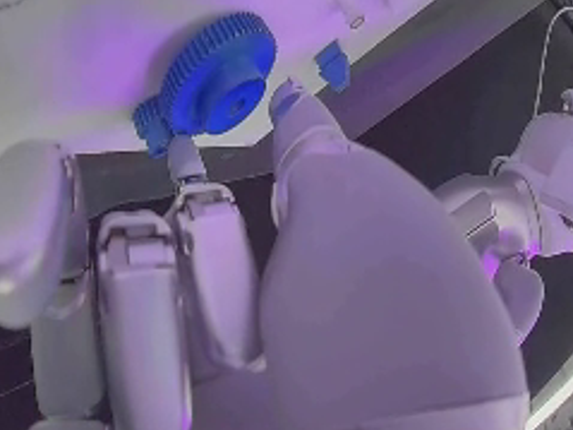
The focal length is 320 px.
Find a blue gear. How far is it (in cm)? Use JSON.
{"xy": [219, 80], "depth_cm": 13.8}
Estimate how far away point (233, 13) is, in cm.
13.6
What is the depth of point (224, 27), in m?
0.132
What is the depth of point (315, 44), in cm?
20.3
